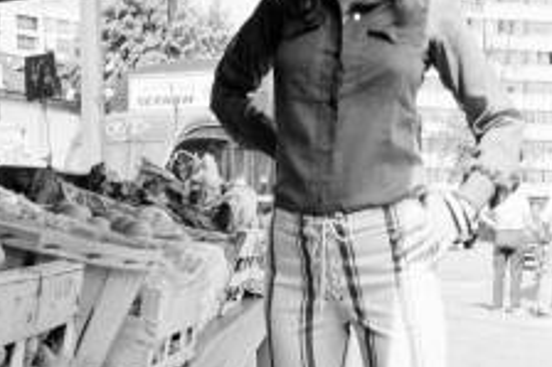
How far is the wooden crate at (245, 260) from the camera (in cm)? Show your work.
Opposite edges: (268, 218), (224, 312)
Real size ≈ 43.3 cm
Size in the image = √((268 - 224)² + (312 - 218)²) = 104 px
Focal length ≈ 1000 px
Depth = focal length × real size / size in the image = 1000 × 43.3 / 104 = 416.3 cm
